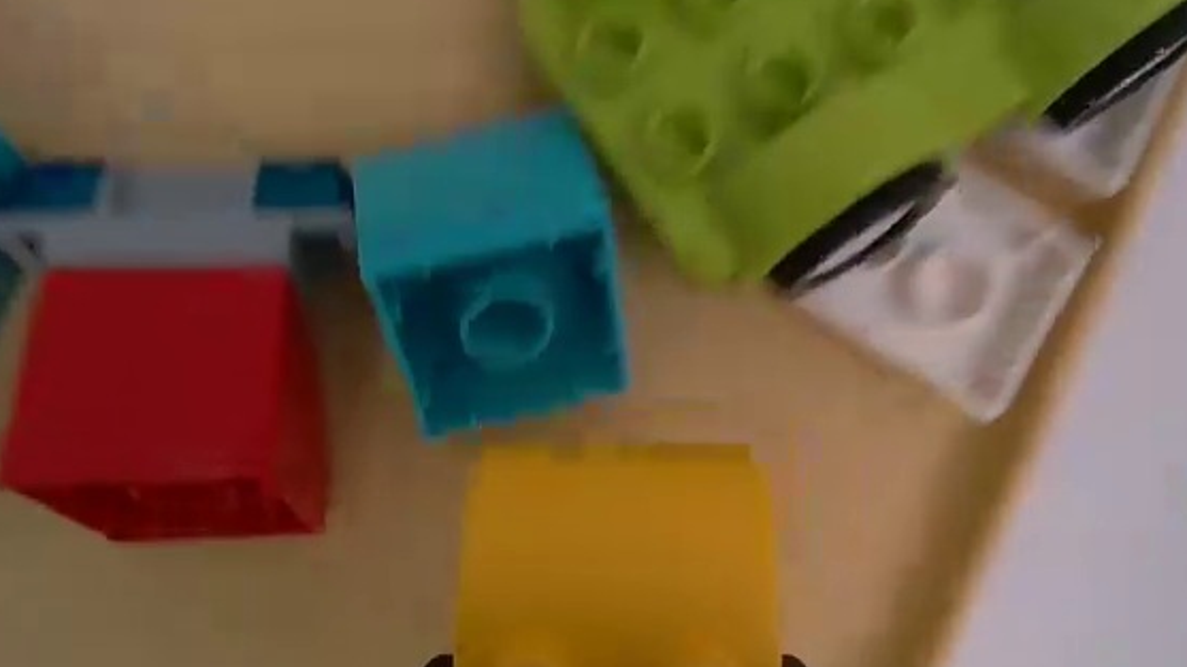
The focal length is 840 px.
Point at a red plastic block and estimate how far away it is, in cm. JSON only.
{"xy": [169, 395], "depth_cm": 10.6}
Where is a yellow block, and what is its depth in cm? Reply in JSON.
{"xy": [619, 565], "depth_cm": 8.4}
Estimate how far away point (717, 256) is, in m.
0.11
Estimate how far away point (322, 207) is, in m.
0.12
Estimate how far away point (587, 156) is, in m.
0.11
